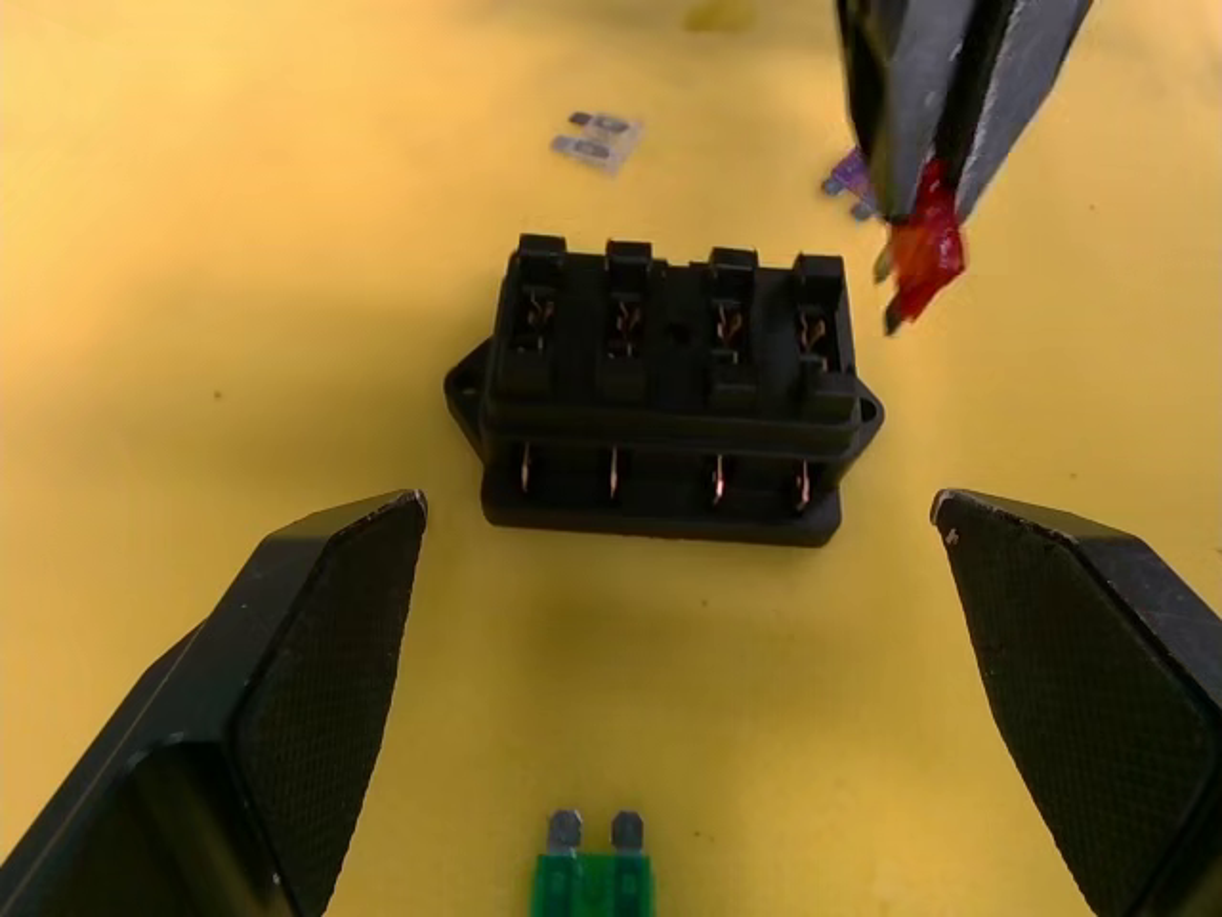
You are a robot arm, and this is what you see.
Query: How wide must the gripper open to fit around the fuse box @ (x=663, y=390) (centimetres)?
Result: 5.0 cm
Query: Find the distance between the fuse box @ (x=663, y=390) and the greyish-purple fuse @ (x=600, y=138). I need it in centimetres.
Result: 9.1 cm
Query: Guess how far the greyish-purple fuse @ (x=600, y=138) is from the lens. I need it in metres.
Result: 0.185 m
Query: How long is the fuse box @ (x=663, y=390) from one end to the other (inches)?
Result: 3.3 in
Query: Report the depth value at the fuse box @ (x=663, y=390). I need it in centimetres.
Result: 12.4 cm
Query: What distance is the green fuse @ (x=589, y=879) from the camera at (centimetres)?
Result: 10.5 cm
